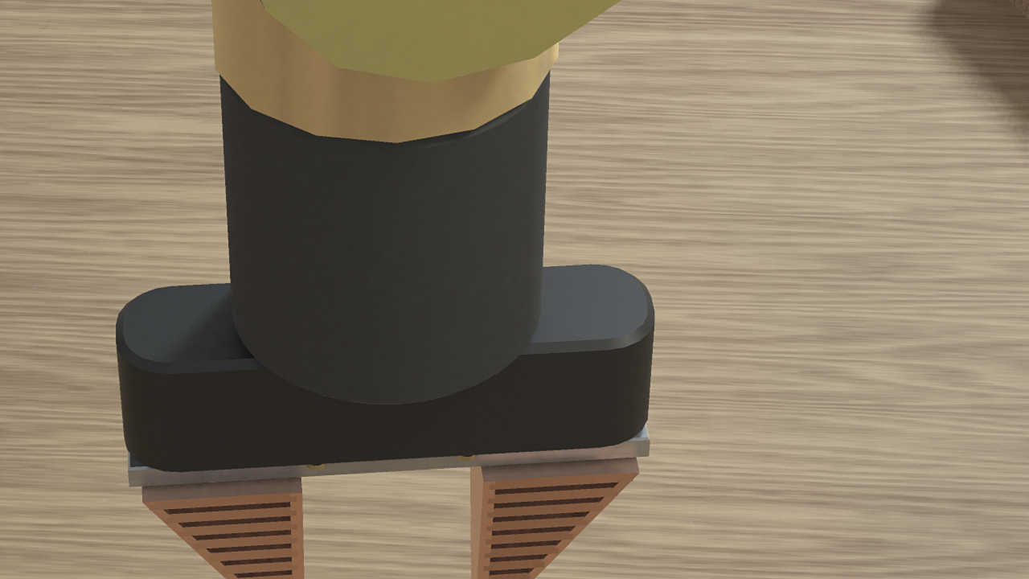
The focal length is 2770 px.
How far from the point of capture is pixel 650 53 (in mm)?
1391

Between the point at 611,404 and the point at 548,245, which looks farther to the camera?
the point at 548,245

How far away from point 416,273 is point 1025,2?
0.905 meters

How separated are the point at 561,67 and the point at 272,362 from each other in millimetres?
807

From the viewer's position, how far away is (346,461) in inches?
24.34

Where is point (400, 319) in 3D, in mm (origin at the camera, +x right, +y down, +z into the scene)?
(-23, 6, 570)

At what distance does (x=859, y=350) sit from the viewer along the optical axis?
122.7 centimetres

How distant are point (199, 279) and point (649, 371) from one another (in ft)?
2.182

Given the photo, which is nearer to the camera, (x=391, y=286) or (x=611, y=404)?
(x=391, y=286)

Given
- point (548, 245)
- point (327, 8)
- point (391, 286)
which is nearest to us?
point (327, 8)

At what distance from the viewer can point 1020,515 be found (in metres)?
1.151

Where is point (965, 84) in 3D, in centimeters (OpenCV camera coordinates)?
(22.3, -10.1, 137.2)

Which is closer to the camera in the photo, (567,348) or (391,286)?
(391,286)

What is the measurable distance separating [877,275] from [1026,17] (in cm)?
22.1

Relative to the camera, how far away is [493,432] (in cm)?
61.8

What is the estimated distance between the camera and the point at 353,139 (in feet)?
1.782

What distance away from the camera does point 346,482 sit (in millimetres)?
1167

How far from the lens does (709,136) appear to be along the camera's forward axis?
134.1 centimetres

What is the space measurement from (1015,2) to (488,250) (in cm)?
90.1

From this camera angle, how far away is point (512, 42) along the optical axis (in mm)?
517

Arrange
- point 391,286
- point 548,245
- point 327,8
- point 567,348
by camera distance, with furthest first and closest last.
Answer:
1. point 548,245
2. point 567,348
3. point 391,286
4. point 327,8

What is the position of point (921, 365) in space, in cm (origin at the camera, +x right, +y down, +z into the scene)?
(17.9, 3.3, 122.0)

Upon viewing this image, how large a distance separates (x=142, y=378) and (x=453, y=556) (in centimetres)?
54.6
